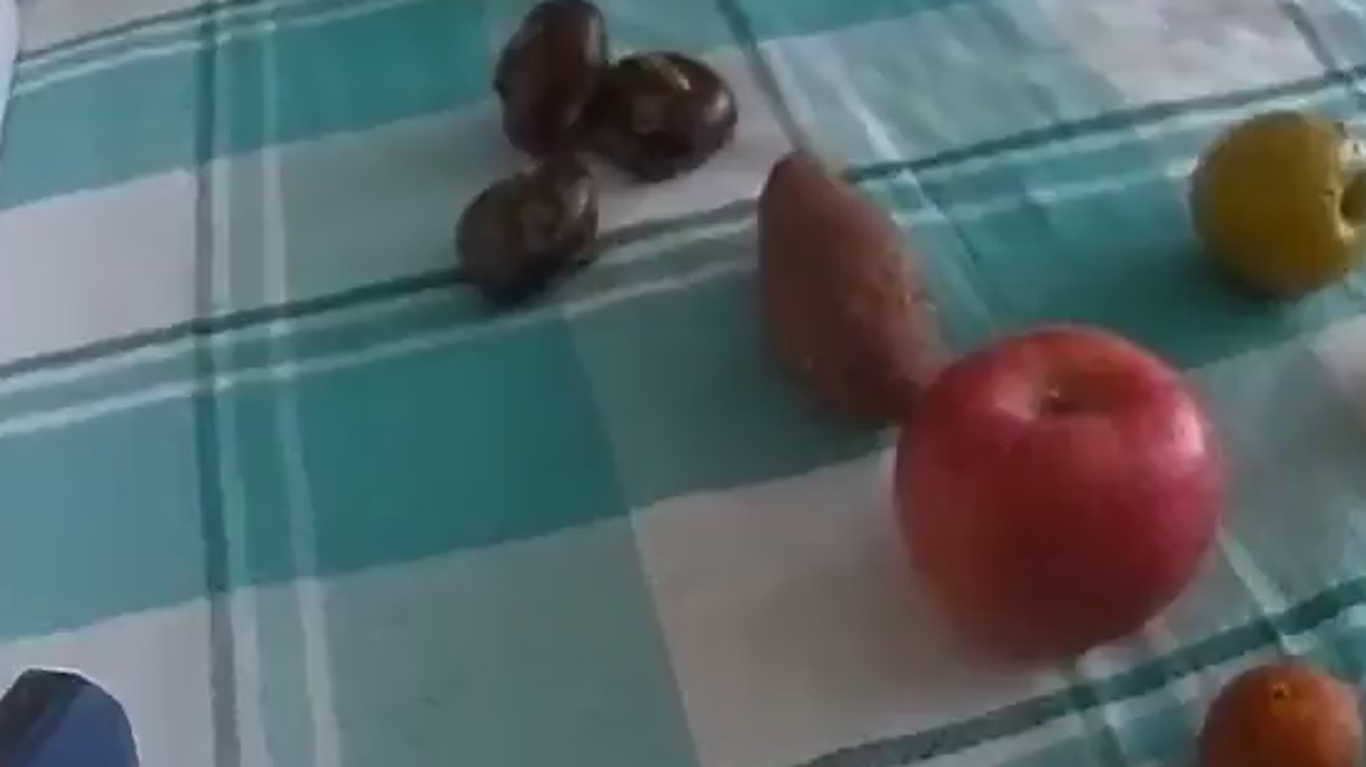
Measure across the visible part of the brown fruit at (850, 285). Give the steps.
True size ~ 3.8 cm
Edges: (760, 317), (912, 264)
Apparent size = sqrt((912 - 760)**2 + (317 - 264)**2) = 161 px
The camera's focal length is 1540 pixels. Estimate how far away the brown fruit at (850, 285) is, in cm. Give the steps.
Distance from the camera = focal length * true size / apparent size = 1540 * 3.8 / 161 = 36.3 cm
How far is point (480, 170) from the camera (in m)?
0.450
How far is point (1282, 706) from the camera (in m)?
0.273
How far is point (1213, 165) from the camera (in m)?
0.383
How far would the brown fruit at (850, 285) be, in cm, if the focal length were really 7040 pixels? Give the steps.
Distance from the camera = focal length * true size / apparent size = 7040 * 3.8 / 161 = 166.2 cm
